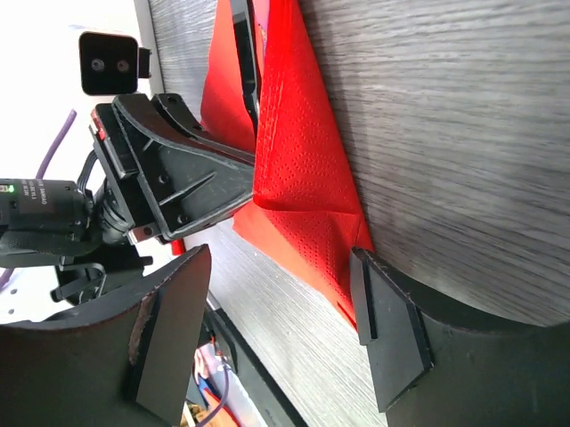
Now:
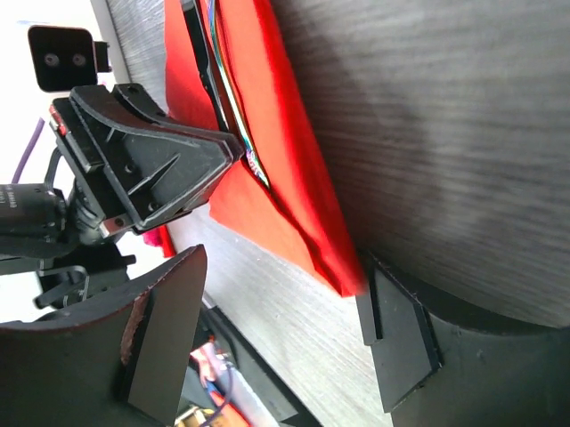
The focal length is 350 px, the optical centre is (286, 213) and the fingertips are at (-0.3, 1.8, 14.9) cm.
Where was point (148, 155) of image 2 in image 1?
[183, 168]
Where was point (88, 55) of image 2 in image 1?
[132, 62]
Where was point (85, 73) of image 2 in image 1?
[126, 78]
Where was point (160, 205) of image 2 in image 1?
[190, 219]
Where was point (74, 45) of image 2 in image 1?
[120, 52]
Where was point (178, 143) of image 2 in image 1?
[216, 162]
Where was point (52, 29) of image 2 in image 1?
[101, 36]
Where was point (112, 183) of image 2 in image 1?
[145, 192]
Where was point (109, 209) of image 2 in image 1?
[139, 217]
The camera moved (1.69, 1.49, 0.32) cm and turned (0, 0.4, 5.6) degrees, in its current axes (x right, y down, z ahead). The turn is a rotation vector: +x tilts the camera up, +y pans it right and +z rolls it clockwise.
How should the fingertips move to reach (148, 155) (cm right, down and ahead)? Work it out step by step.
In image 1: (183, 168)
Lens distortion: small
With the camera's turn undone = (183, 168) rotated by (0, -0.4, -5.6) degrees = (176, 178)
Parallax in x = 176 - 148 = 28 px
Pixels from centre = 176 - 286 = -110 px
Depth = (focal length × move right - pixels from centre × move ahead) / parallax = (350 × 1.69 - (-110) × 0.32) / 28 = (591.5 - (-35.2)) / 28 = 626.7 / 28 = 22.4 cm
Right of the camera = (x - centre x) × depth / focal length = (148 - 286) × 22.4 / 350 = -8.8 cm
Down from the camera = (y - centre y) × depth / focal length = (155 - 213) × 22.4 / 350 = -3.7 cm
Offset = (right, down, depth) - fingertips = (-8.8, -3.7, 22.4) - (-0.3, 1.8, 14.9) = (-8.5, -5.5, 7.5) cm
Between the fingers? no
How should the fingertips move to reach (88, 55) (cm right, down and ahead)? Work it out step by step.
In image 1: (132, 62)
Lens distortion: small
With the camera's turn undone = (132, 62) rotated by (0, -0.4, -5.6) degrees = (115, 77)
Parallax in x = 115 - 88 = 27 px
Pixels from centre = 115 - 286 = -171 px
Depth = (focal length × move right - pixels from centre × move ahead) / parallax = (350 × 1.69 - (-171) × 0.32) / 27 = (591.5 - (-54.72)) / 27 = 646.22 / 27 = 23.9 cm
Right of the camera ≈ -13.7 cm
Down from the camera ≈ -11.0 cm
Offset = (right, down, depth) - fingertips = (-13.7, -11.0, 23.9) - (-0.3, 1.8, 14.9) = (-13.4, -12.8, 9.0) cm
Between the fingers? no
